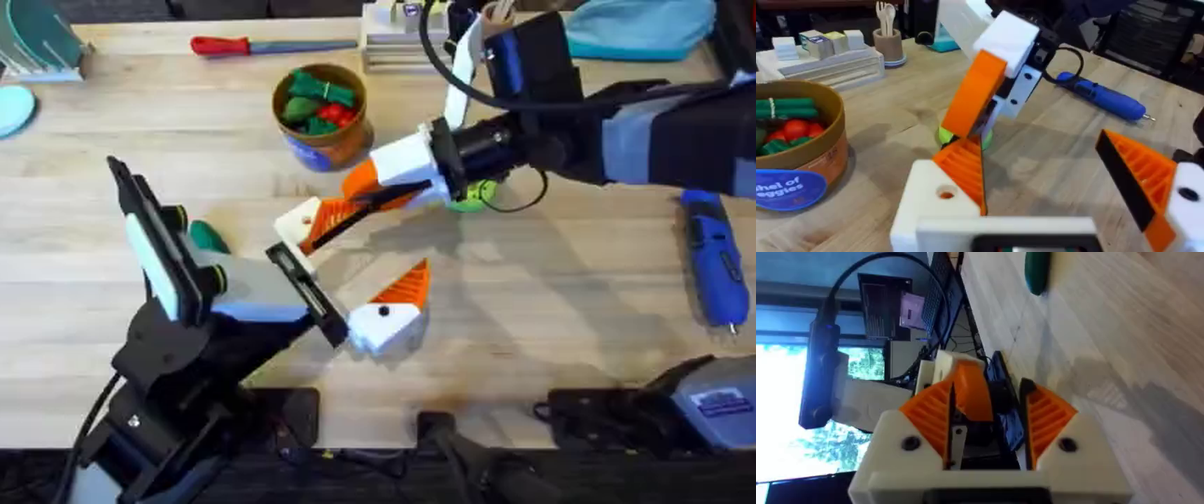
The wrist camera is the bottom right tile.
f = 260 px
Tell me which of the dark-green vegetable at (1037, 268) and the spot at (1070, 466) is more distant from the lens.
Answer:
the dark-green vegetable at (1037, 268)
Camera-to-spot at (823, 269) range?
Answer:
2.81 meters
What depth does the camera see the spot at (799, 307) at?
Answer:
2.96 meters
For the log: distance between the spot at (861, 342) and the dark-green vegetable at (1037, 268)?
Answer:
3.38 meters
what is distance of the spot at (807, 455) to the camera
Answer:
3.08 meters
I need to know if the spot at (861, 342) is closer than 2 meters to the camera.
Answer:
no
